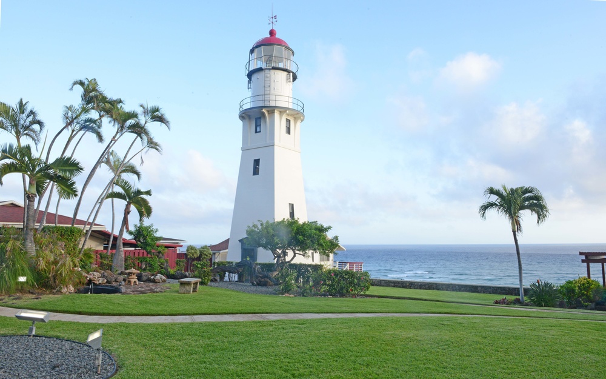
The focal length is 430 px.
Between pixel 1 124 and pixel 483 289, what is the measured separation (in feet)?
74.9

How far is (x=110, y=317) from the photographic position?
9.80 metres

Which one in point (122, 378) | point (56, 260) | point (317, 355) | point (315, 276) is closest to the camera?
point (122, 378)

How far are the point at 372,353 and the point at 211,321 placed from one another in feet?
13.0

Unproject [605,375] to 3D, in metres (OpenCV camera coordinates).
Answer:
(4.54, 2.78, 6.40)

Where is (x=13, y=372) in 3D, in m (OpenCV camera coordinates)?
(-4.02, 2.54, 5.93)

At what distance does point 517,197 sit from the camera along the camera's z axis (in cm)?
1869

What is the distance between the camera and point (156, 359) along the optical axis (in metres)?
6.61

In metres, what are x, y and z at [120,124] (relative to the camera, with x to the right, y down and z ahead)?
(-8.01, -2.88, 18.77)

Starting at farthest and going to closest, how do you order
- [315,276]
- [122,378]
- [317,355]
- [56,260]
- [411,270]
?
[411,270], [315,276], [56,260], [317,355], [122,378]

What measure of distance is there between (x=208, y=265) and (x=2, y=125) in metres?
9.89

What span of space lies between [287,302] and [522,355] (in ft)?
24.6

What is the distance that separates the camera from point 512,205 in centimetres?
1861

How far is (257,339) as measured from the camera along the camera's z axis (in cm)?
785

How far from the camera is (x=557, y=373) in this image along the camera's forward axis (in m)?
6.38

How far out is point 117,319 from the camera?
9594 millimetres

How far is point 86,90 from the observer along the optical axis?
17.4m

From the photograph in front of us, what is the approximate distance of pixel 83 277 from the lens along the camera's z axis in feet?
46.3

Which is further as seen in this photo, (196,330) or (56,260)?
(56,260)

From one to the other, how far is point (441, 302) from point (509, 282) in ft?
131

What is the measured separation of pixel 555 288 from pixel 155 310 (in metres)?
15.7

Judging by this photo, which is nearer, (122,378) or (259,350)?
(122,378)

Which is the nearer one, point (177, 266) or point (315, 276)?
point (315, 276)
